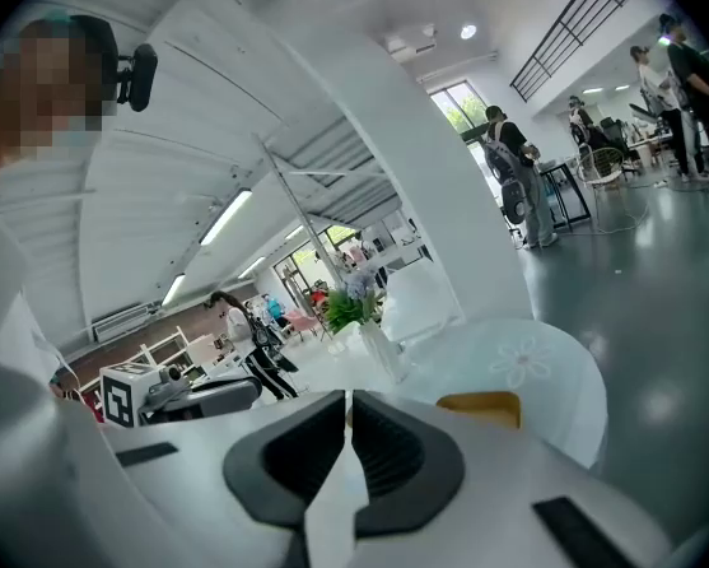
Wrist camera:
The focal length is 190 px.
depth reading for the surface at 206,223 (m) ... 2.5
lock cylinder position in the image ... no lock cylinder visible
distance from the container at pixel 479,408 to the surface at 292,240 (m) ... 4.7
